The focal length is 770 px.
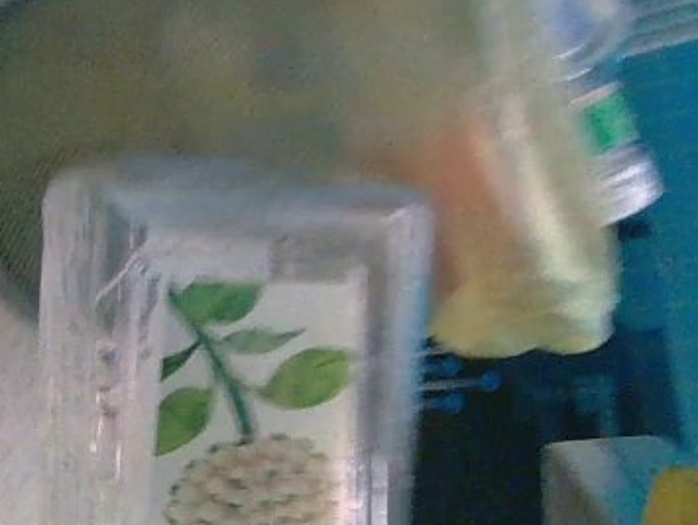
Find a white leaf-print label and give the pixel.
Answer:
(248, 480)

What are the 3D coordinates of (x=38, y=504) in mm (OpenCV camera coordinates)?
(-164, 128, 393)

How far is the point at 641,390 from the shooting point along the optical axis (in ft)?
2.462

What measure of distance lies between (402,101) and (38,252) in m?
0.205

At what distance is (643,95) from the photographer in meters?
0.811

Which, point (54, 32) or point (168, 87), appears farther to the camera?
point (54, 32)

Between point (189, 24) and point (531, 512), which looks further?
point (531, 512)

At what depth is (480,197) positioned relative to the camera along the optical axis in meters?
0.252

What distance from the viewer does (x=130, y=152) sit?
30.9 centimetres

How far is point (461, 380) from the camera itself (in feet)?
2.684

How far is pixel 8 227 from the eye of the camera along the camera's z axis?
13.93 inches

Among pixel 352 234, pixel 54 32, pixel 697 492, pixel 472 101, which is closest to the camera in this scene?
pixel 697 492

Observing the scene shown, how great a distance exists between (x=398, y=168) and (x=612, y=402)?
1.855 feet

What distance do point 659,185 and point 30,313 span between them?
622 mm

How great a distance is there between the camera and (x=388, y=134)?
26.0 centimetres

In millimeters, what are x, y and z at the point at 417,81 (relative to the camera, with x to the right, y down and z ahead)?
(21, -57, 244)

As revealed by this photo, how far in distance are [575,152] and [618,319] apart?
0.562 m

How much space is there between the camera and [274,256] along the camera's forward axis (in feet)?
0.354
